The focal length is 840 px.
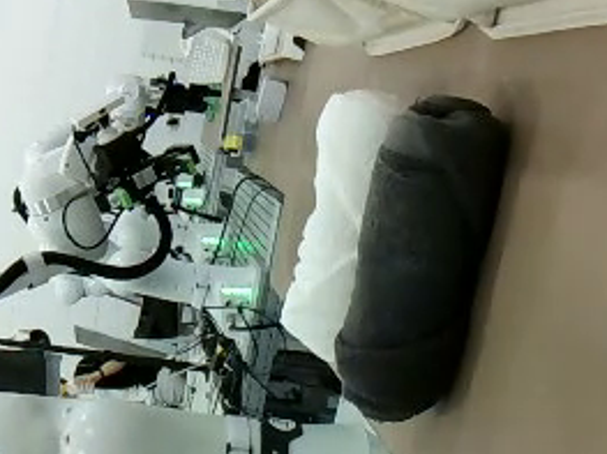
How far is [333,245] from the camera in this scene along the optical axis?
669 millimetres

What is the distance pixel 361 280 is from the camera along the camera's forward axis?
0.542 m

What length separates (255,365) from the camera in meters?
2.086

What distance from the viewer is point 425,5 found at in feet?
1.651

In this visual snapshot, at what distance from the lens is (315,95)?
3.971 ft

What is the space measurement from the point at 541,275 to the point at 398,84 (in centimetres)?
39.4

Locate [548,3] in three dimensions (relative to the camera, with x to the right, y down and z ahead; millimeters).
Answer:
(138, -131, 456)

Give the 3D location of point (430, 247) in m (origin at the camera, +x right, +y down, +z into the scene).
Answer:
(0.077, 0.012, 0.506)

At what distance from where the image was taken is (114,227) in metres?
1.217

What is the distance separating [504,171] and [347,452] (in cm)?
60.5

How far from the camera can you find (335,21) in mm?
696

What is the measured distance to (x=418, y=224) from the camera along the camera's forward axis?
19.91 inches

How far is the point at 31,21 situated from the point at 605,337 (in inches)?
163.67

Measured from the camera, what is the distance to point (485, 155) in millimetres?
502

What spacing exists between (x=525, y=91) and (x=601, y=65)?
0.093 metres

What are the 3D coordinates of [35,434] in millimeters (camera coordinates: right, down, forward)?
(-326, 245, 956)
